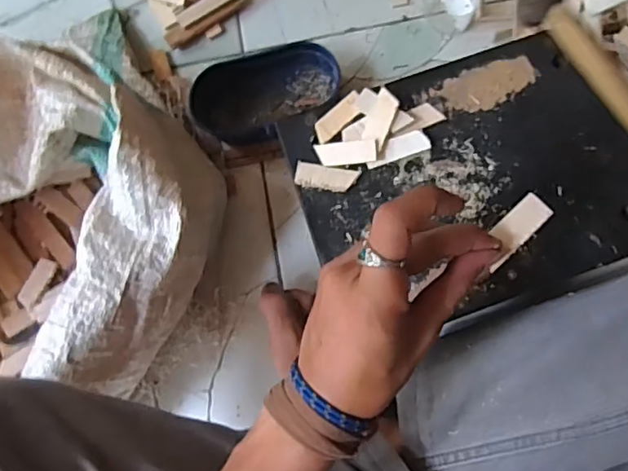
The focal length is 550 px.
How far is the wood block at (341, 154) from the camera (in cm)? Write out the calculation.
Edge pixels: (317, 155), (376, 151)
Real span ≈ 5.0 cm
Span in pixels = sqrt((376 - 317)^2 + (155 - 151)^2) = 59 px
Depth = focal length * real span / span in pixels = 550 * 5.0 / 59 = 46.6 cm
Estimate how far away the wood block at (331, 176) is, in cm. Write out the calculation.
Edge pixels: (294, 173), (356, 181)
Real span ≈ 5.2 cm
Span in pixels = sqrt((356 - 294)^2 + (181 - 173)^2) = 63 px
Depth = focal length * real span / span in pixels = 550 * 5.2 / 63 = 45.4 cm
